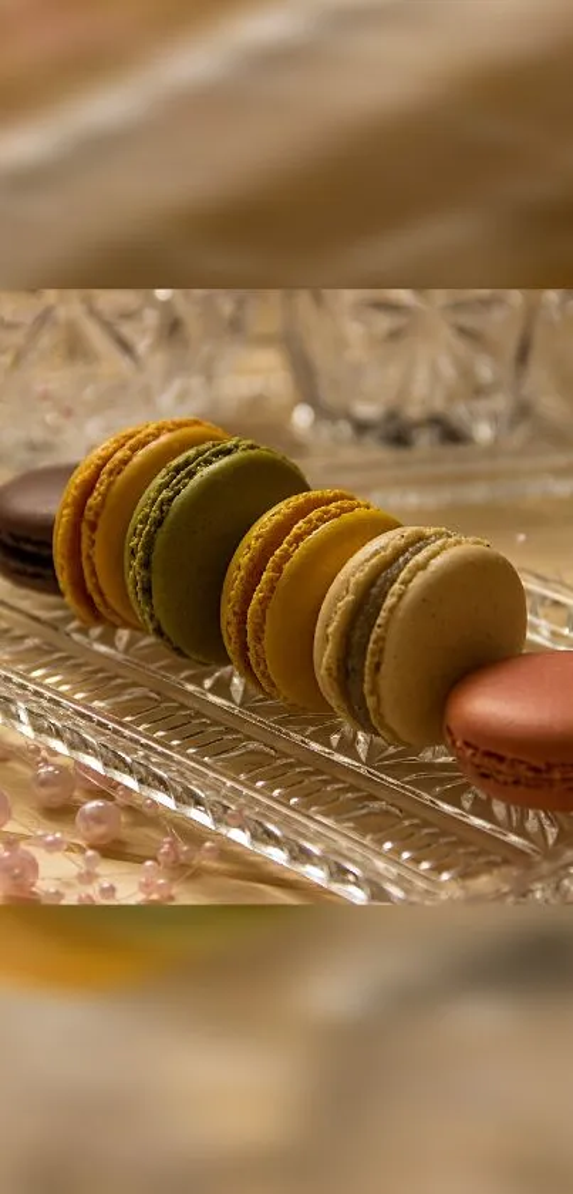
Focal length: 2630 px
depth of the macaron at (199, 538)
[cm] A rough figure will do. That's 55 cm.
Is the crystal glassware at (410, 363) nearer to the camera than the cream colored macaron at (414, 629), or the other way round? The cream colored macaron.
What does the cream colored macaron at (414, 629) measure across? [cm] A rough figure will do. Best guess: 4 cm.
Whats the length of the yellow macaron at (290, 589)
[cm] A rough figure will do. Roughly 4 cm.
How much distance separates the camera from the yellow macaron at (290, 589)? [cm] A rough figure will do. I'd say 53 cm.
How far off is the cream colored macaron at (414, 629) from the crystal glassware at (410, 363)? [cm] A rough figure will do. My estimate is 26 cm.
